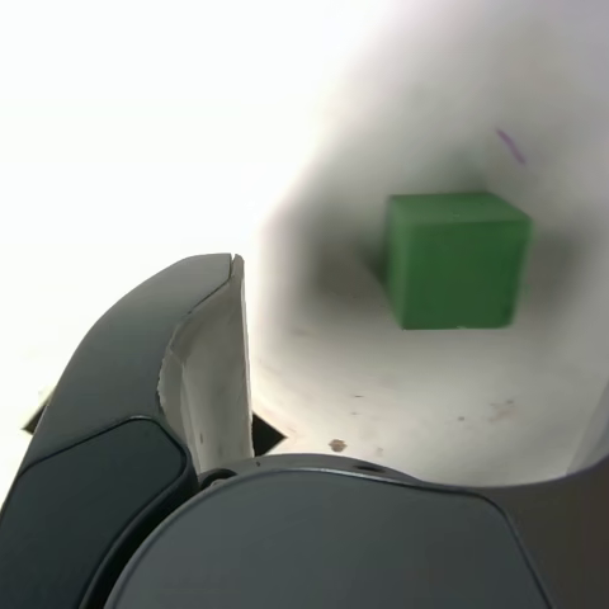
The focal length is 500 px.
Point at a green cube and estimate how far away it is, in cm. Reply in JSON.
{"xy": [453, 254], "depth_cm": 16.8}
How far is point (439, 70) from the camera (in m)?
0.18
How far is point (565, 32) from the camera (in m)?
0.17
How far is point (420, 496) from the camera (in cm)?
5.7
